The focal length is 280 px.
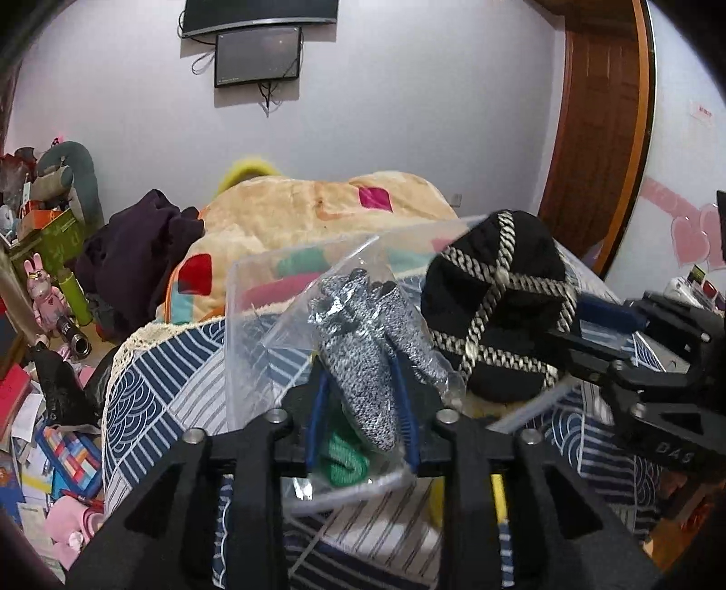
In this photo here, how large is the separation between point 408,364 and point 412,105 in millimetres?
1592

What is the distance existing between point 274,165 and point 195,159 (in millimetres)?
423

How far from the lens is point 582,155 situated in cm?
138.2

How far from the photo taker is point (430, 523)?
11.6cm

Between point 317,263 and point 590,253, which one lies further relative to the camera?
point 590,253

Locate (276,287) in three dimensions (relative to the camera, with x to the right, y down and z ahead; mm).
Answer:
(-65, -4, 201)

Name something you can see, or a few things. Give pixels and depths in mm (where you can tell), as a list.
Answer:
- cap [494, 308]: 135 mm
- wooden door [594, 136]
- clear plastic bin [236, 308]

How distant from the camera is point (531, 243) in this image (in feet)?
0.422

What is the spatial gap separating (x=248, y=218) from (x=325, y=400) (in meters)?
0.593

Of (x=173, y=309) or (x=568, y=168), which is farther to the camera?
(x=568, y=168)

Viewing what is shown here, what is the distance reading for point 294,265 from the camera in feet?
0.646

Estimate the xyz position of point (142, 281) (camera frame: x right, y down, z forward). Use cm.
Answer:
(-43.5, -2.3, 42.2)

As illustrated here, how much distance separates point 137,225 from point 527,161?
234.8 cm

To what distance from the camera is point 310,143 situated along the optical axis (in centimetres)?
125.6

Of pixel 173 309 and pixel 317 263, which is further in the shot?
pixel 173 309

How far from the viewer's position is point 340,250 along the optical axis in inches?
7.99

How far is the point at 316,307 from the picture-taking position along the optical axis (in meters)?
0.121

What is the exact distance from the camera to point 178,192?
3.771 ft
